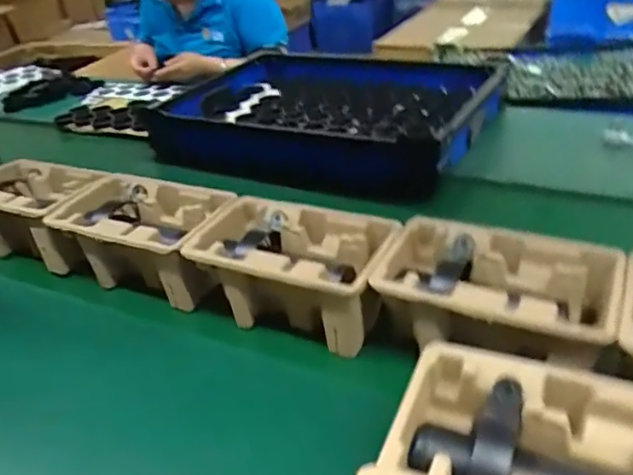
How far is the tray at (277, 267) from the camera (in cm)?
71.0
